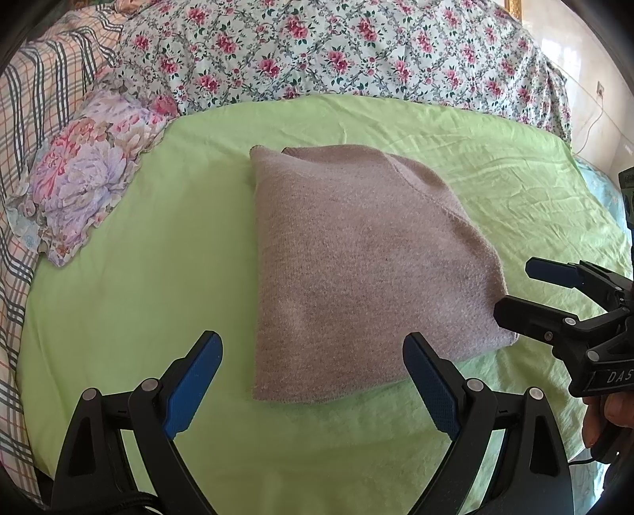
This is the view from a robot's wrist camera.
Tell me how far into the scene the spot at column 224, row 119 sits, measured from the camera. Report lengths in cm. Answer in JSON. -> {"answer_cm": 38.3}
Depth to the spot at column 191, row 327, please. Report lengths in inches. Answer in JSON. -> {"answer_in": 7.3}
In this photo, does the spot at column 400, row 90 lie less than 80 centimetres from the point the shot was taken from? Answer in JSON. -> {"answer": true}
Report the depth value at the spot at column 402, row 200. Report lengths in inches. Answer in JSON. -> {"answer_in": 8.2}
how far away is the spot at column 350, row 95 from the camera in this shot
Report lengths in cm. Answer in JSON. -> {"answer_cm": 40.7}
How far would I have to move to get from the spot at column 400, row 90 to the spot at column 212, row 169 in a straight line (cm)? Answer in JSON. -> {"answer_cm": 42.3}
